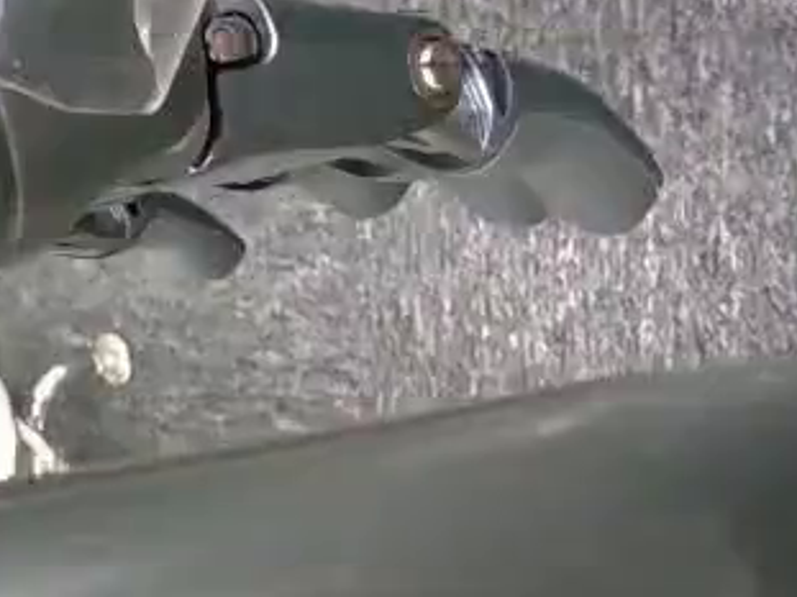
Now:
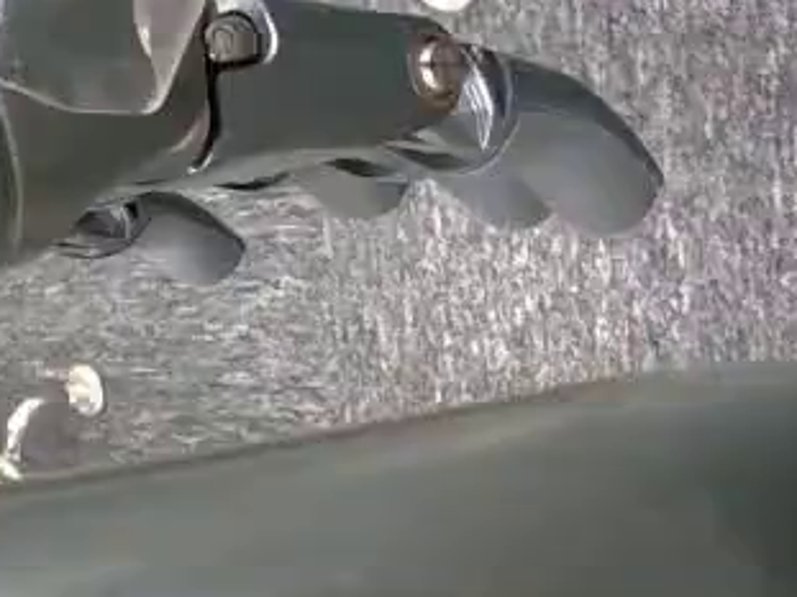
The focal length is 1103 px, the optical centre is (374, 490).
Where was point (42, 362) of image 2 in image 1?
[70, 329]
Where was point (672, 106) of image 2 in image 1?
[734, 105]
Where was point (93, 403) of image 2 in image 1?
[121, 374]
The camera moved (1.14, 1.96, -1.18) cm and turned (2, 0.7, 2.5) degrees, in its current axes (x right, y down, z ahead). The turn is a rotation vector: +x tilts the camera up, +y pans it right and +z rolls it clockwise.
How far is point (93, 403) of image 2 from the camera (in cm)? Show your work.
In image 1: (121, 374)
Lens distortion: small
Without the rotation = (121, 374) rotated by (-2, -0.7, -2.5) degrees = (104, 424)
Shift in y = 424 − 403 = 21 px
Pixels from centre = 424 − 490 = -66 px
Depth = (focal length × move down − pixels from centre × move ahead) / shift = (1103 × 1.96 − (-66) × (-1.18)) / 21 = (2161.88 − 77.88) / 21 = 2084 / 21 = 99.2 cm
